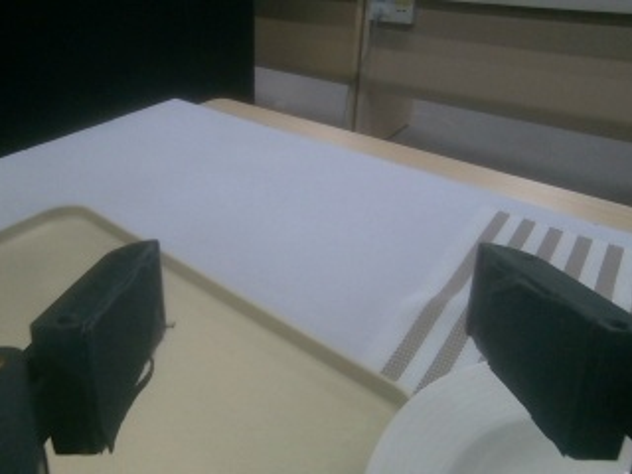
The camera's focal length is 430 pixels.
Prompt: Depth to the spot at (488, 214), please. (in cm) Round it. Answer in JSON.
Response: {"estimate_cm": 42}

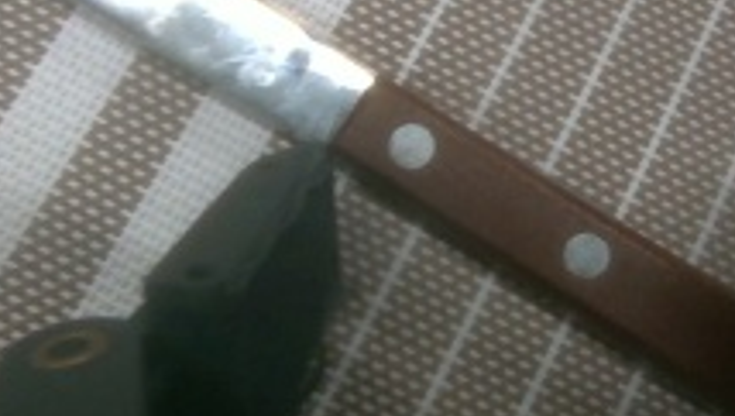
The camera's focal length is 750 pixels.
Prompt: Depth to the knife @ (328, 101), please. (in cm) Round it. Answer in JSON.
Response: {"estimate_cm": 11}

